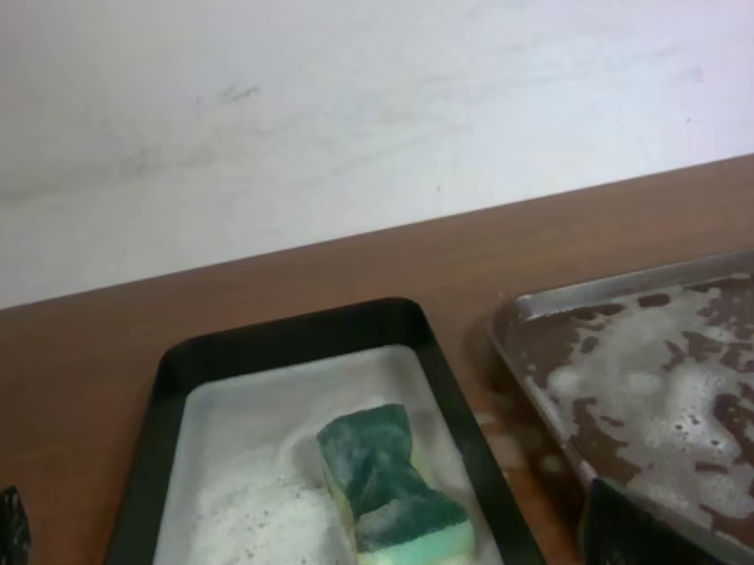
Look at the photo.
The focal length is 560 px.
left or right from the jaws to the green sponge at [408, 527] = Right
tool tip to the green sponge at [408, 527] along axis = 4.3 inches
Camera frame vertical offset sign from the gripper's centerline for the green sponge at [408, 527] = Down
